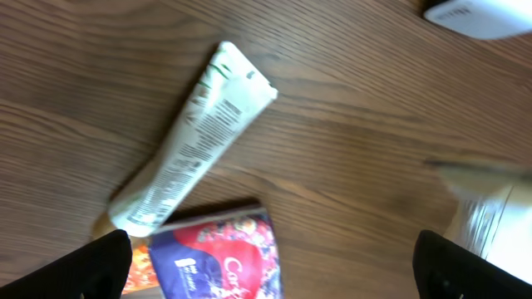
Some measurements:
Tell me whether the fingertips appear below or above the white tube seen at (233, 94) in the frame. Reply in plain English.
In the frame, the fingertips are below the white tube seen at (233, 94).
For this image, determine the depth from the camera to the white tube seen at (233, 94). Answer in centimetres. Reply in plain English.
Somewhere near 23.3 centimeters.
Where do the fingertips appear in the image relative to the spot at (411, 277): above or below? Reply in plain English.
The fingertips appear above the spot at (411, 277) in the image.
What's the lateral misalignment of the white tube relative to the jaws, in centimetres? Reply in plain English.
Looks like 2.8 centimeters left.
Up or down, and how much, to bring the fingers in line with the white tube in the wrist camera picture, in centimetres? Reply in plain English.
Offset is 1.3 centimeters up.
